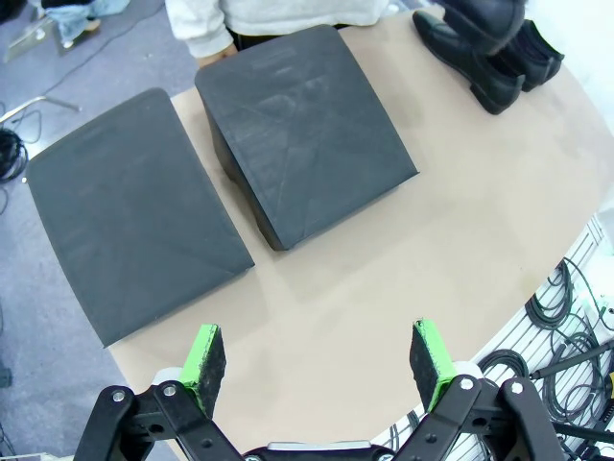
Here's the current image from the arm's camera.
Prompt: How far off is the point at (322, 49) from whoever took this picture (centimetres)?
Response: About 42.3 centimetres

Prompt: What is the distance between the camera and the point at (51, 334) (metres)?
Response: About 1.140 metres

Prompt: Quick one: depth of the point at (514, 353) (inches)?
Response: About 23.9 inches

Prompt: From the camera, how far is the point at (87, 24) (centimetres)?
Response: About 154.0 centimetres

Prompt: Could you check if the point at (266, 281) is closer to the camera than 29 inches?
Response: Yes

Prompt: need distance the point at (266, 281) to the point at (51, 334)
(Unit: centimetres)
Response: About 128.7 centimetres

